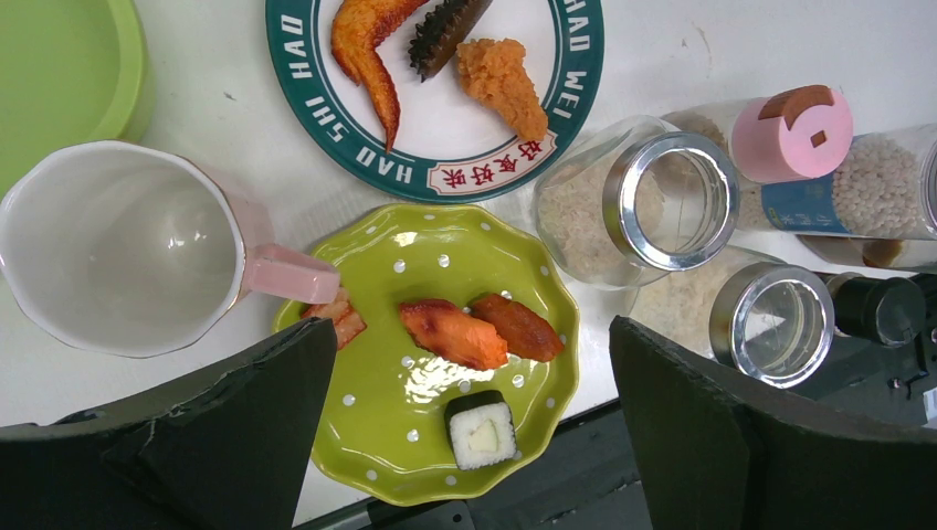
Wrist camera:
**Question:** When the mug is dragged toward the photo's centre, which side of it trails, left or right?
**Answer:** Left.

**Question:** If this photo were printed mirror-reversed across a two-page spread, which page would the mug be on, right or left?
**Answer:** Right.

